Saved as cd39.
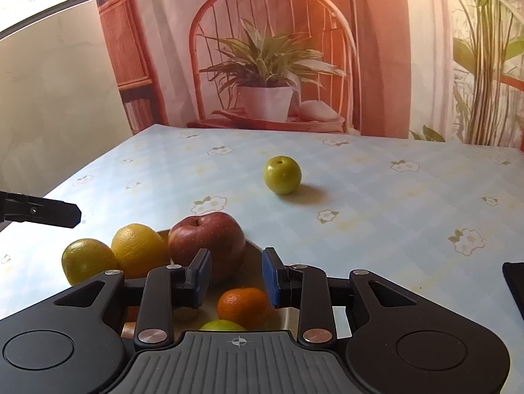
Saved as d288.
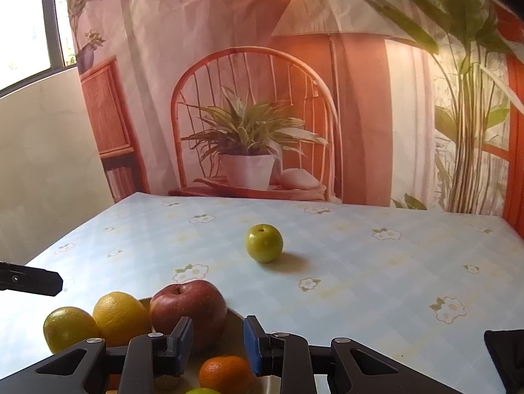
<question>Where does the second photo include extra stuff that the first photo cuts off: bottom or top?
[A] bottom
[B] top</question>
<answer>B</answer>
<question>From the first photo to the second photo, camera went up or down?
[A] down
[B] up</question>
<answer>B</answer>
